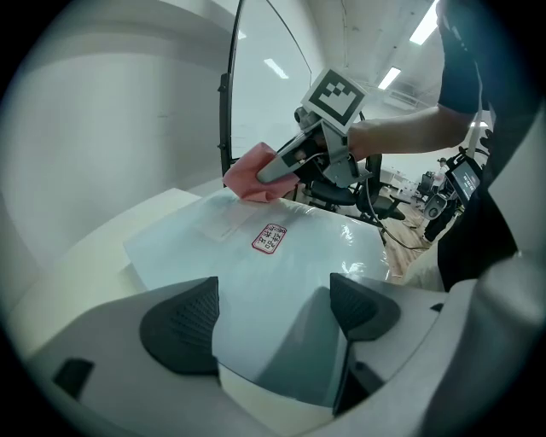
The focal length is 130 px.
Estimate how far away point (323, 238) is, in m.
0.157
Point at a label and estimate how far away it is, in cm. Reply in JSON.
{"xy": [269, 238], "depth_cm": 16.3}
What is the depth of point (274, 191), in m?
0.226
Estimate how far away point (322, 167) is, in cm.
18.8
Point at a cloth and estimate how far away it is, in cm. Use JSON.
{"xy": [249, 177], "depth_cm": 21.1}
